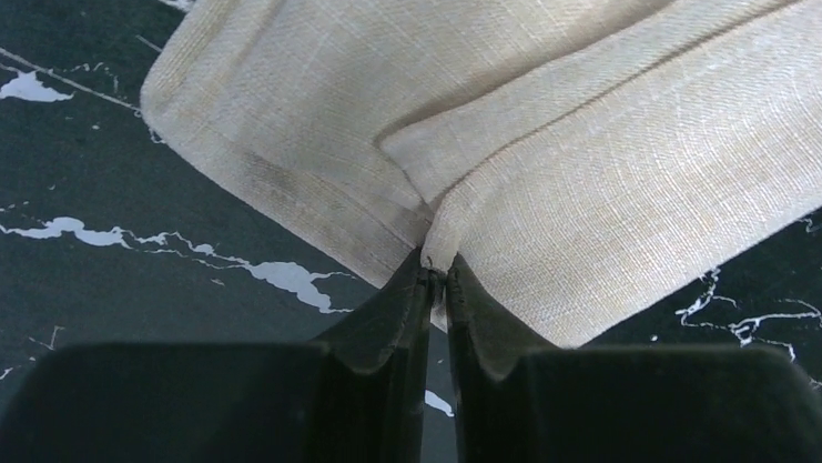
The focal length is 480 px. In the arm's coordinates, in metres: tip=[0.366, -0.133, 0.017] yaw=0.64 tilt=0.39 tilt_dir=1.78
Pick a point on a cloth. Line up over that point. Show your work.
Cloth: pixel (568, 104)
Spot straight below the gripper: (436, 258)
Offset right in the image ~ 0.035 m
Offset up in the image ~ 0.049 m
Image right, in the arm's axes = (cos(yaw), sin(yaw)) = (cos(0.64), sin(0.64)) = (0.802, 0.597)
Image up, in the arm's axes = (-sin(yaw), cos(yaw)) = (-0.597, 0.802)
Move = offset right * image right + offset up * image up = 0.035 * (0.802, 0.597) + 0.049 * (-0.597, 0.802) = (-0.001, 0.060) m
Goal = tip + move = (0.366, -0.133) + (-0.001, 0.060) = (0.365, -0.073) m
Length of the move = sqrt((-0.001)**2 + 0.060**2) = 0.060 m
Lined up to begin with (within 0.02 m)? 0.060 >= 0.02, so no
